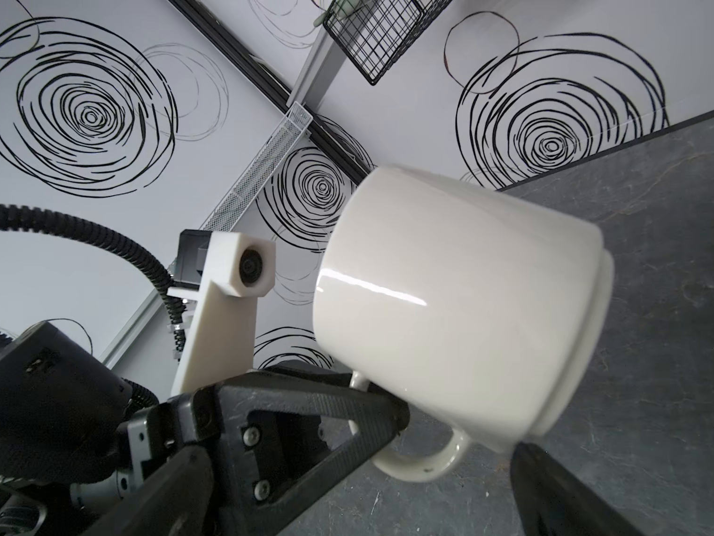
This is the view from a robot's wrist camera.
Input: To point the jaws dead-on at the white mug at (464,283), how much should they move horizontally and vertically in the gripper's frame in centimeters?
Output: Needs 3.0 centimetres to the right and 4.6 centimetres up to point at the white mug.
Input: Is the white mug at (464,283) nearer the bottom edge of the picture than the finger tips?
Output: No.
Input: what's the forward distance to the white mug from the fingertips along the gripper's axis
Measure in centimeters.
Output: Looks like 2.0 centimetres.
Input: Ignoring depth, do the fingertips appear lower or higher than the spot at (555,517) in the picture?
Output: The fingertips are higher in the picture.
